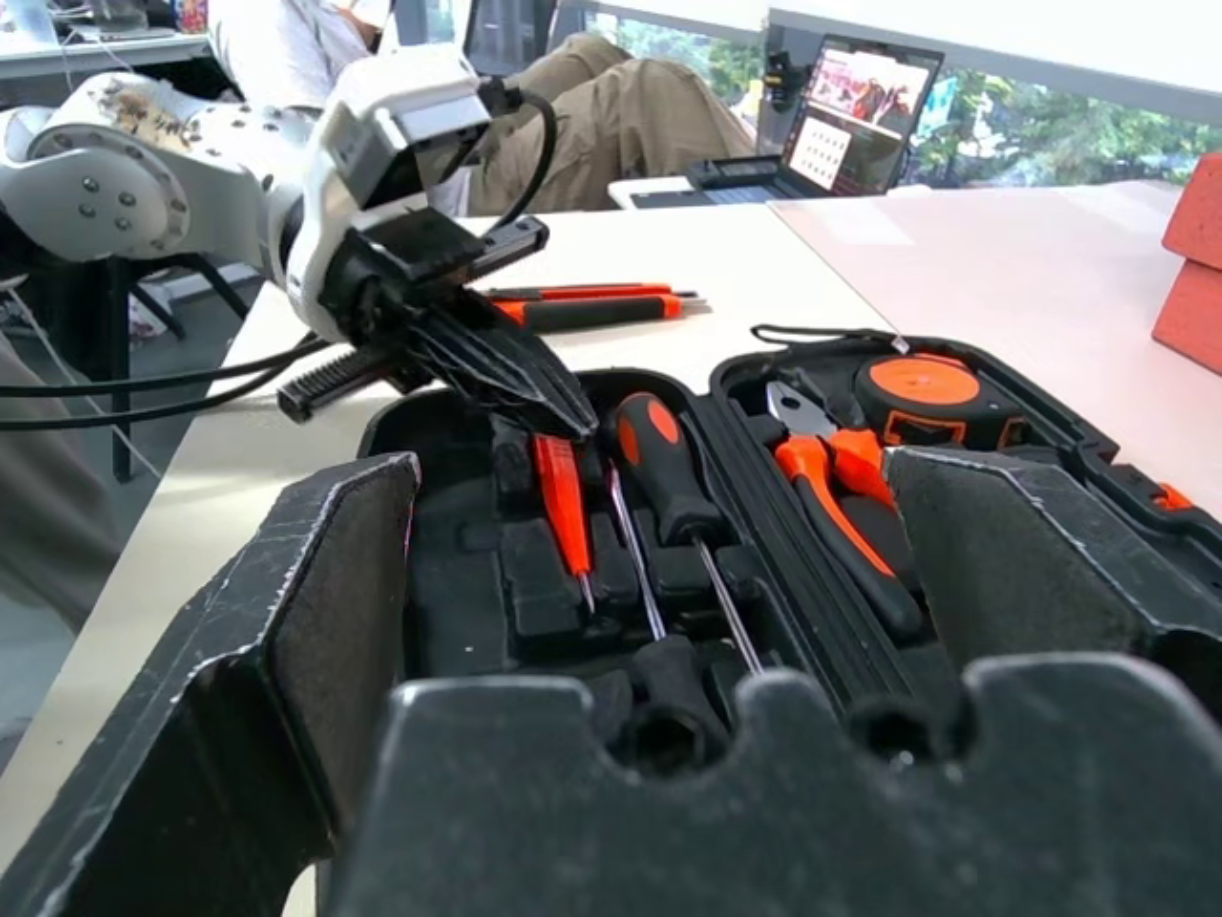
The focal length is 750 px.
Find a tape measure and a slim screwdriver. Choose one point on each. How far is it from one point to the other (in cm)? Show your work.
Tape measure: at (923, 400), depth ≈ 31.8 cm
Slim screwdriver: at (655, 449), depth ≈ 29.1 cm
Offset across the image ≈ 11.7 cm
Depth offset = 31.8 - 29.1 = 2.7 cm
Distance = √(offset across the image² + depth offset²) = √(11.7² + 2.7²) = 12.0 cm
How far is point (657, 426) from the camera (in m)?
0.301
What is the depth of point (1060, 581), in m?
0.065
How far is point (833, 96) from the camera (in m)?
0.995
